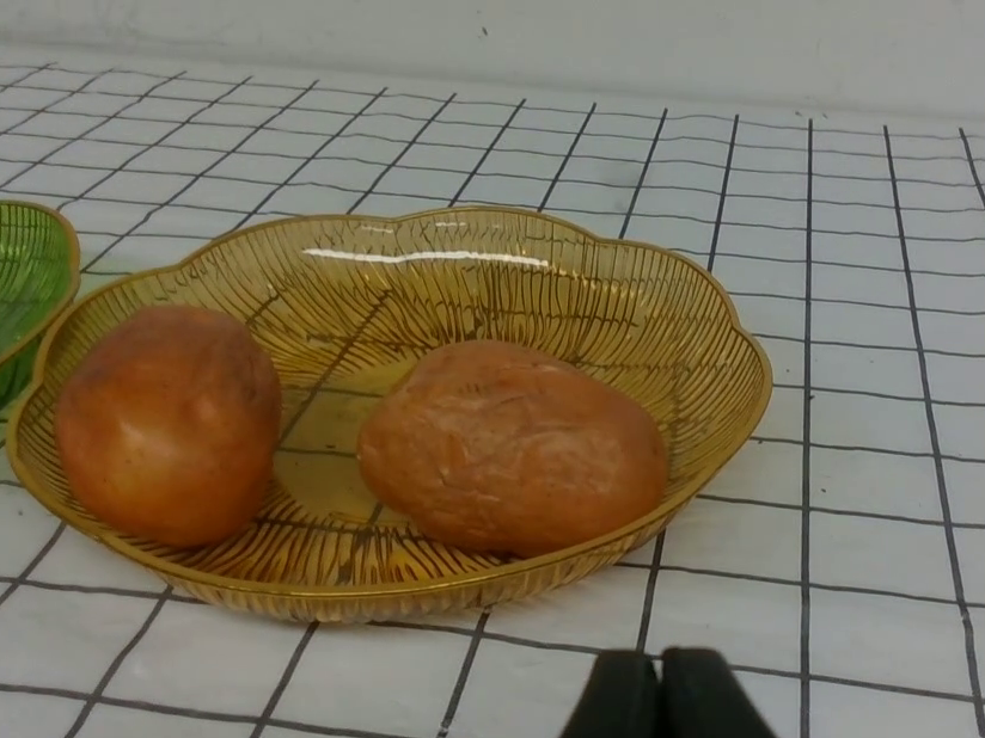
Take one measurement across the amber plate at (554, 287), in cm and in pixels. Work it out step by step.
Real span: about 24.0 cm
Edge pixels: (7, 438), (772, 393)
Span in the image = sqrt((772 - 7)^2 + (438 - 393)^2) = 766 px
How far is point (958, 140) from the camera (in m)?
0.687
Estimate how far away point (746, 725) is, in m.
0.096
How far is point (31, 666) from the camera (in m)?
0.307
